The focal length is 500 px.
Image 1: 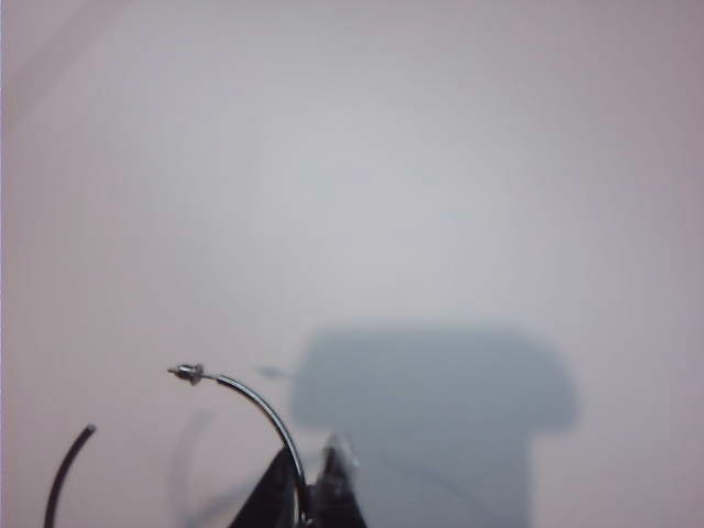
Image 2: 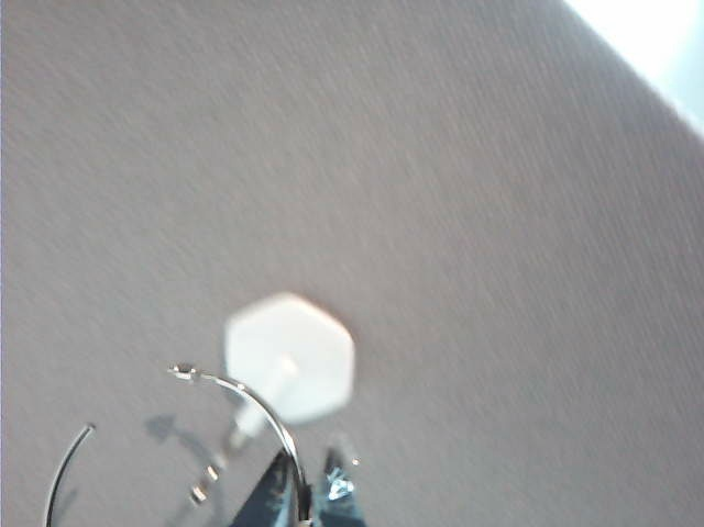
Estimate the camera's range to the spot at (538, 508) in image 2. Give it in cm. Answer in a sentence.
I'd estimate 13.5 centimetres.
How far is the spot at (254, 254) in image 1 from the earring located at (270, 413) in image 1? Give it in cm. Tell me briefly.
~4.9 centimetres
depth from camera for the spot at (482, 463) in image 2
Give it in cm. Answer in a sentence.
That's 13.4 centimetres.
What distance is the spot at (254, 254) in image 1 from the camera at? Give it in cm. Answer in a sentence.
It's 15.9 centimetres away.
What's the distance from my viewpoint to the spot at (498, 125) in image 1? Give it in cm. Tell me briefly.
About 16.0 centimetres.
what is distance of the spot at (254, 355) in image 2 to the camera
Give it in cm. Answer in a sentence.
Its depth is about 12.8 centimetres.
